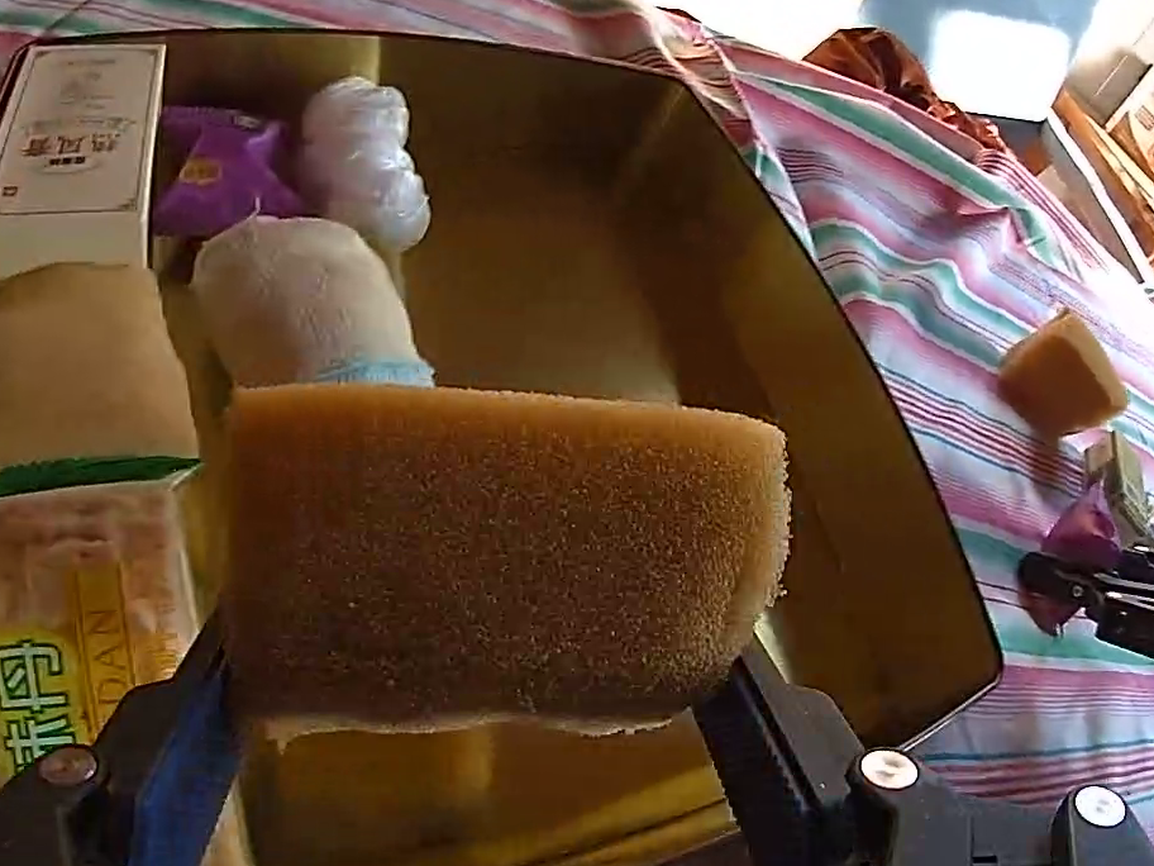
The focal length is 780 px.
Q: In this image, is the yellow-brown sponge narrower than 8 centimetres? (Y/N)
A: Y
Q: how far away is the snack pack from the camera in this shot
(Unit: cm) Roughly is fine.
A: From the lens, the snack pack is about 14 centimetres away.
Q: how far apart the gold-lined box near (859, 405) and the purple packet near (213, 156)
(Unit: cm) Roughly is fine.
A: The direct distance between the gold-lined box and the purple packet works out to 23 centimetres.
Q: the depth at the yellow-brown sponge? (Unit: cm) Roughly is fine.
A: In camera coordinates, the yellow-brown sponge has a depth of 10 centimetres.
Q: Any idea how far the white carton near (75, 162) is from the yellow-brown sponge near (504, 543)? (Unit: cm) Roughly is fine.
A: The distance from the white carton to the yellow-brown sponge is 17 centimetres.
